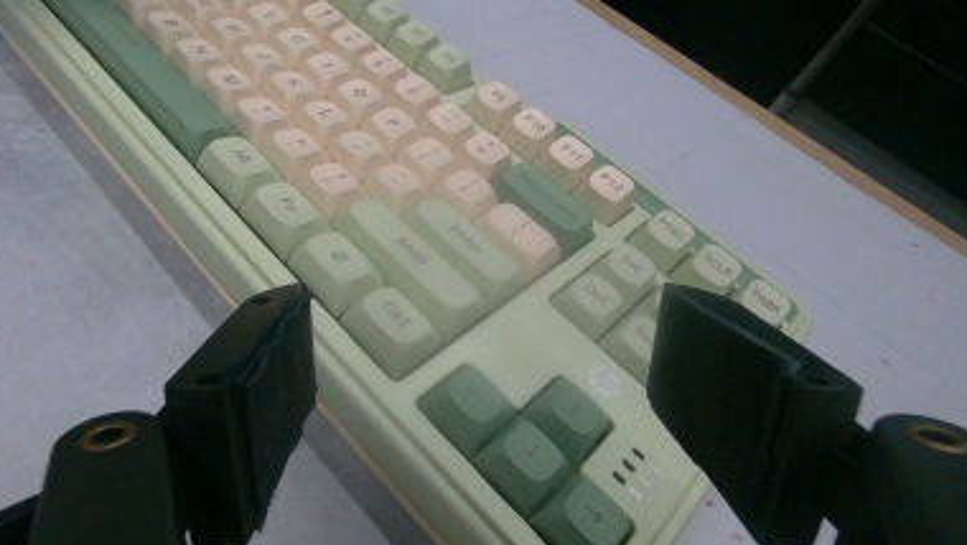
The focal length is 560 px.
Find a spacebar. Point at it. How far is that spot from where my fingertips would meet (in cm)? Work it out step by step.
Where the fingertips would meet: pixel (482, 337), depth ≈ 11.2 cm
Spacebar: pixel (187, 118), depth ≈ 17.0 cm
Ahead = object depth − fingertip depth = 17.0 − 11.2 = 5.8 cm
Right of the fingertips ≈ -8.6 cm
Down from the fingertips ≈ -6.4 cm
Total distance = √(ahead² + right² + down²) = √(5.8² + (-8.6)² + (-6.4)²) = 12.2 cm
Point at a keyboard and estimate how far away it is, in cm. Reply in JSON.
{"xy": [347, 169], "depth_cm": 18.1}
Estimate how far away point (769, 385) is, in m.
0.07
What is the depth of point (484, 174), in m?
0.19
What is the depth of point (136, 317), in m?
0.15
